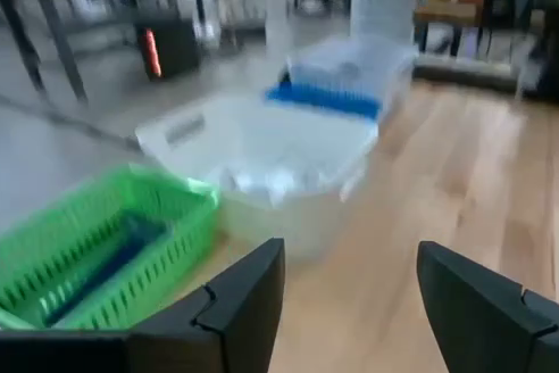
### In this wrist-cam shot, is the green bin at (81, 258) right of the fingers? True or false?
false

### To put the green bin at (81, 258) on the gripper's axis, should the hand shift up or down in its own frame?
down

